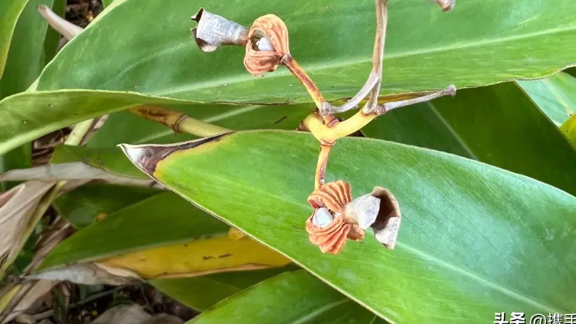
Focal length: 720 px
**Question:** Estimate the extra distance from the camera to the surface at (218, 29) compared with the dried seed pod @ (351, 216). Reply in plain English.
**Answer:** From the camera, the surface at (218, 29) is more distant than the dried seed pod @ (351, 216) by 4.3 cm.

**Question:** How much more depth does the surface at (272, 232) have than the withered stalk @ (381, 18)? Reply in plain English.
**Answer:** Taking the withered stalk @ (381, 18) as the reference, the surface at (272, 232) is farther away by 15.0 cm.

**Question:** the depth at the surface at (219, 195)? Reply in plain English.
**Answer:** The surface at (219, 195) appears at a camera distance of 40.5 cm.

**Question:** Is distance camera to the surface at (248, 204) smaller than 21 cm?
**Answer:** No

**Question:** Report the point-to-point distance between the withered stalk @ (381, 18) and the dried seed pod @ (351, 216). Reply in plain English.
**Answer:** As the crow flies, the withered stalk @ (381, 18) to the dried seed pod @ (351, 216) is 7.7 cm.

